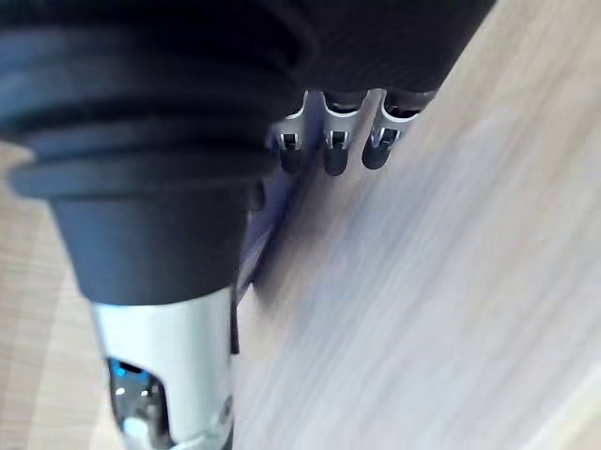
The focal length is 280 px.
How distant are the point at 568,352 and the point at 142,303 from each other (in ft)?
0.479

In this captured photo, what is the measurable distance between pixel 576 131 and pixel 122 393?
18.8 cm

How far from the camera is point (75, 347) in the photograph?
38.8cm

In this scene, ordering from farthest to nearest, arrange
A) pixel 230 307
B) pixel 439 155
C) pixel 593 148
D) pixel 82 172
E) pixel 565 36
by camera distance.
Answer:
pixel 439 155 > pixel 565 36 > pixel 593 148 > pixel 230 307 > pixel 82 172

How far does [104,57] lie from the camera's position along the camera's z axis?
1.60 inches

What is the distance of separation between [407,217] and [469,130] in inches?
2.52

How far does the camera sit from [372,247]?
0.708 feet

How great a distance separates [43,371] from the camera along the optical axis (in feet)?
1.269

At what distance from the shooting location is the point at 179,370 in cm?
6.8

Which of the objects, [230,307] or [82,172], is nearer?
[82,172]

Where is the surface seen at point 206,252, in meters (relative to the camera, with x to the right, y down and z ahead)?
(-0.019, 0.004, 0.063)

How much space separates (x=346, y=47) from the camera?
60 millimetres

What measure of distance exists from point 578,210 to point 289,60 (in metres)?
0.125

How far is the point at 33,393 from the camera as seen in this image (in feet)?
1.289

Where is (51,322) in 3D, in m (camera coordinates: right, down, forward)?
(-0.313, 0.112, 0.363)

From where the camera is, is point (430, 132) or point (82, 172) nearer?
point (82, 172)

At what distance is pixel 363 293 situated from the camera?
0.212 m

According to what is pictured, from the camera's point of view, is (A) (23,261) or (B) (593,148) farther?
(A) (23,261)

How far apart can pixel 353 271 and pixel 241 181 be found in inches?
7.03

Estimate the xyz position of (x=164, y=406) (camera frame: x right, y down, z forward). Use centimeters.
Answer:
(-3.1, 4.2, 6.9)

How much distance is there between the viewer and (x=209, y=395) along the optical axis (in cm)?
7.4

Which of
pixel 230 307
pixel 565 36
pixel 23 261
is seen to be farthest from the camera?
pixel 23 261

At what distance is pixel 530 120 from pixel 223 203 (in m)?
0.161
